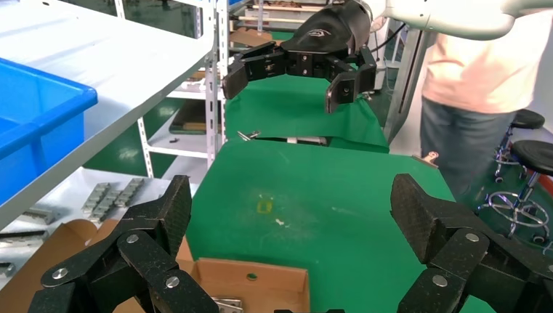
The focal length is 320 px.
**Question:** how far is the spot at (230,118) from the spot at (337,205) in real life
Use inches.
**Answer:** ~32 inches

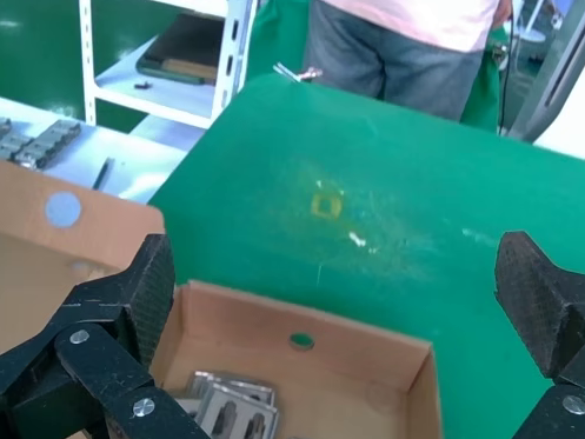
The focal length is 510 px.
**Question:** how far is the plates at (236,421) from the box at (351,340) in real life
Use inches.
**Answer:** ~4 inches

